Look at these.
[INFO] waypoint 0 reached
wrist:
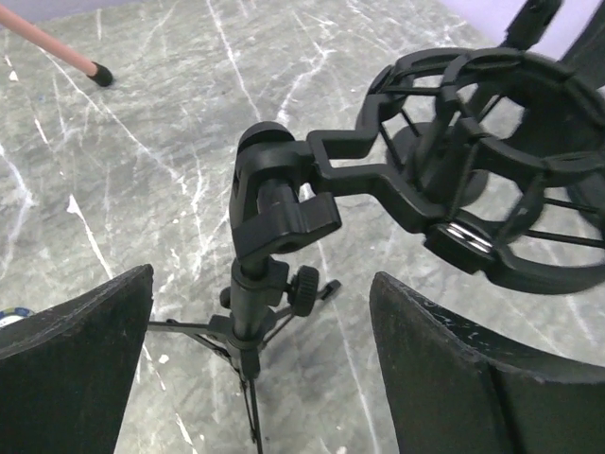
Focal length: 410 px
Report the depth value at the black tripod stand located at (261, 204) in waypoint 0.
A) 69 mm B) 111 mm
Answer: B) 111 mm
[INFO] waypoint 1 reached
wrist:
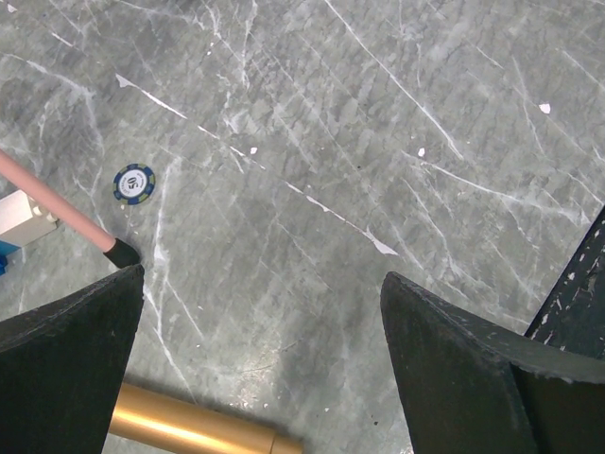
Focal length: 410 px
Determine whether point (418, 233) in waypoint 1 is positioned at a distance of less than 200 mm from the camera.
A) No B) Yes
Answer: A) No
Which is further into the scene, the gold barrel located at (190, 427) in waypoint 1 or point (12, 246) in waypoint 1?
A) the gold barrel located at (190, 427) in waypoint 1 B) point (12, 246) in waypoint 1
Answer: B) point (12, 246) in waypoint 1
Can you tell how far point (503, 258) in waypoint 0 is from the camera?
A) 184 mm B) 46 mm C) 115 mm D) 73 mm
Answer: C) 115 mm
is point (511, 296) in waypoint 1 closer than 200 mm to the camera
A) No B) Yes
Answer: A) No
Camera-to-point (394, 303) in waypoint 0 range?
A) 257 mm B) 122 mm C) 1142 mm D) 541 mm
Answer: B) 122 mm
